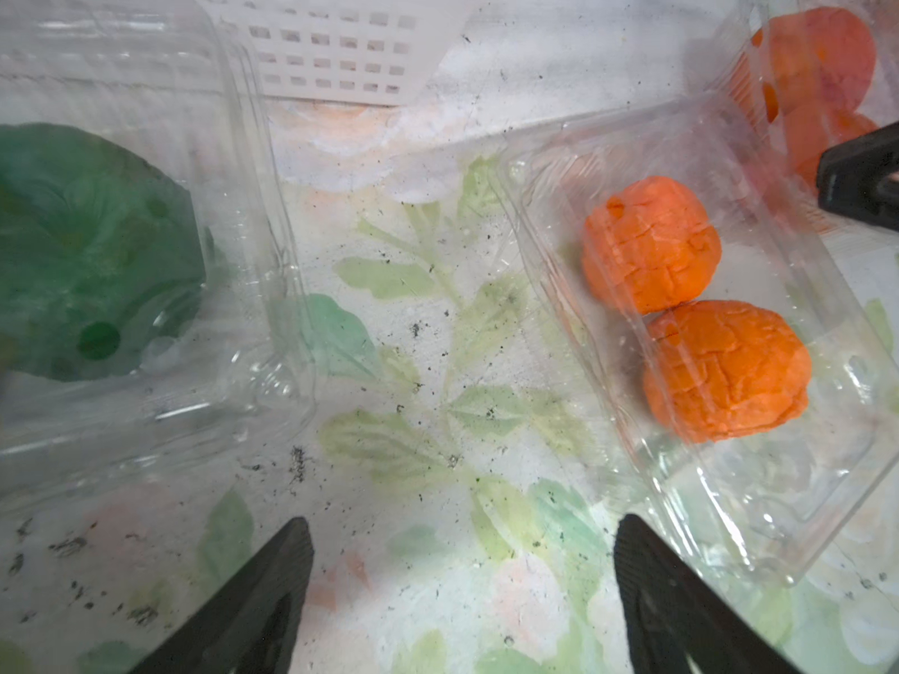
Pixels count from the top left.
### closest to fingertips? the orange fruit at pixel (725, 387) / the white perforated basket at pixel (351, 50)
the orange fruit

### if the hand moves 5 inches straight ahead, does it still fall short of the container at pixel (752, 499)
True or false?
false

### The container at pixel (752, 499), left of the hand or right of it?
right

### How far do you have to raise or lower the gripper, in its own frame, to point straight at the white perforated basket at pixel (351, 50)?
4.4 inches up

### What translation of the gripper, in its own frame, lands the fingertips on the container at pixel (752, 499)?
5.9 inches right, 3.2 inches down, 3.1 inches forward

